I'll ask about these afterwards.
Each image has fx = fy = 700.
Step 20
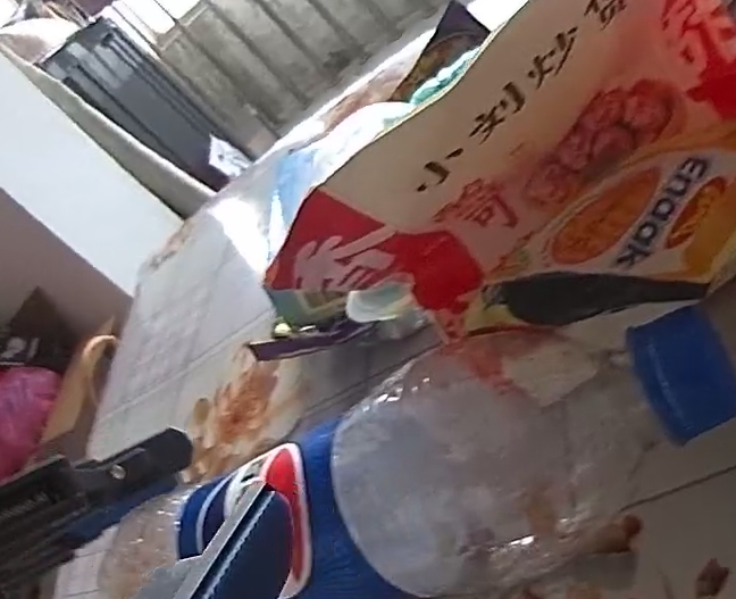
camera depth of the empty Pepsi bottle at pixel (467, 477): 173 mm
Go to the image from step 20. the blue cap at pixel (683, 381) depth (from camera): 151 mm
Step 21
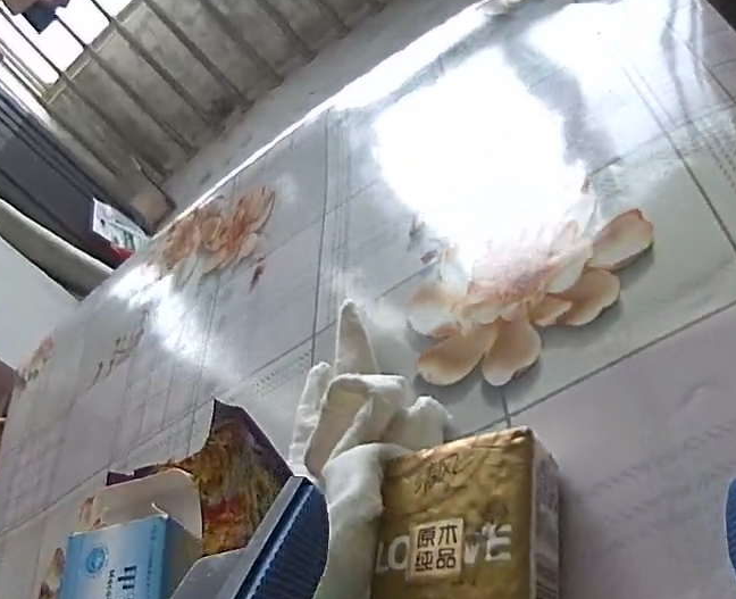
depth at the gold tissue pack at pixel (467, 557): 188 mm
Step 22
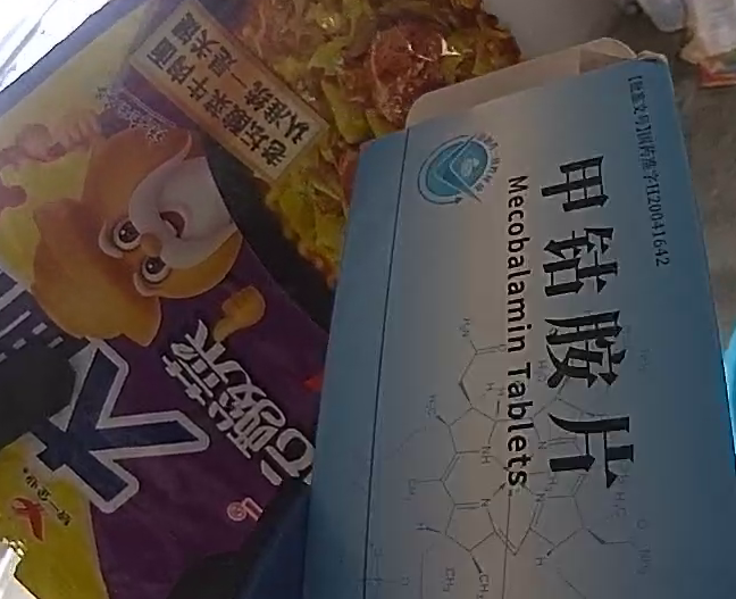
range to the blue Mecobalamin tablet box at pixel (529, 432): 105 mm
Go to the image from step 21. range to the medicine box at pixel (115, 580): 285 mm
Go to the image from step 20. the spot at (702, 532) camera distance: 162 mm
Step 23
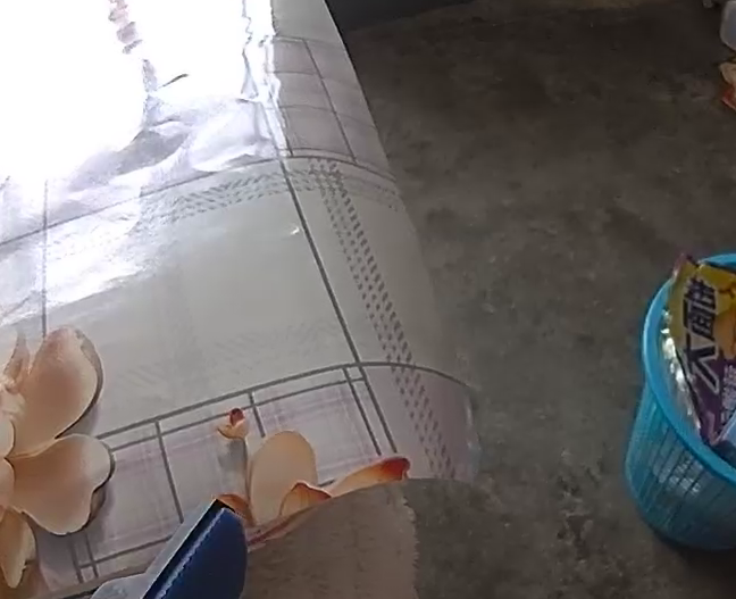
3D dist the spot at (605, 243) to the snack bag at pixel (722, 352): 373 mm
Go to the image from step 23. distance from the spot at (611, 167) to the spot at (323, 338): 869 mm
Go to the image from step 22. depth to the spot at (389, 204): 146 mm
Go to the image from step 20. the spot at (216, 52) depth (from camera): 2445 mm
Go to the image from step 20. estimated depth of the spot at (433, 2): 2272 mm
